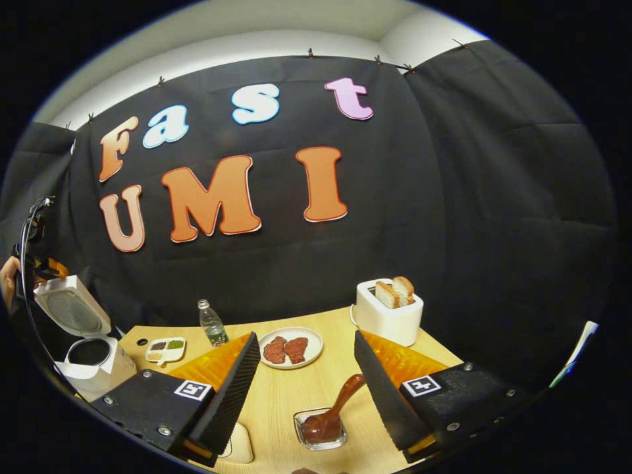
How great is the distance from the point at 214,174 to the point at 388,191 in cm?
68.3

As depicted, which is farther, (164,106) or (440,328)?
(440,328)

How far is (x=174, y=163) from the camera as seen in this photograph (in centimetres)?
65.9

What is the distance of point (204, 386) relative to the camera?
0.061 metres

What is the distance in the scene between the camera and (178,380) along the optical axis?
5.9 centimetres

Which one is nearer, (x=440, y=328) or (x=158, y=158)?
(x=158, y=158)

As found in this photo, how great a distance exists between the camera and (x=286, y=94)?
69.5 centimetres

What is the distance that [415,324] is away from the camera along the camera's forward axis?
1.499ft

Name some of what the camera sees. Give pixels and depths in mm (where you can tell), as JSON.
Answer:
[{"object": "white toaster", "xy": [388, 316], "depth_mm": 444}, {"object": "plate", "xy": [291, 345], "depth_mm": 557}, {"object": "plastic bottle", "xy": [210, 322], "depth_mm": 499}, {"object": "small divided dish", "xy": [164, 347], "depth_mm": 526}, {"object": "table", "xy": [282, 394], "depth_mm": 368}, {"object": "rice cooker", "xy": [94, 359]}]

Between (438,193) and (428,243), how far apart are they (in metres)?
0.270

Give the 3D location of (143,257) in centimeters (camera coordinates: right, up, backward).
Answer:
(-75.9, -9.6, -70.1)

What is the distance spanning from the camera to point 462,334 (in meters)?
0.692

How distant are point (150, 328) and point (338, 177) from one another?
1139mm

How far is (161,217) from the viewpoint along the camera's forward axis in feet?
2.259

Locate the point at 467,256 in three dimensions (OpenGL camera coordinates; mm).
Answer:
(645, -88, -731)

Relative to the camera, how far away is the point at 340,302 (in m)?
0.850

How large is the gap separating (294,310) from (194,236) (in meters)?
0.528
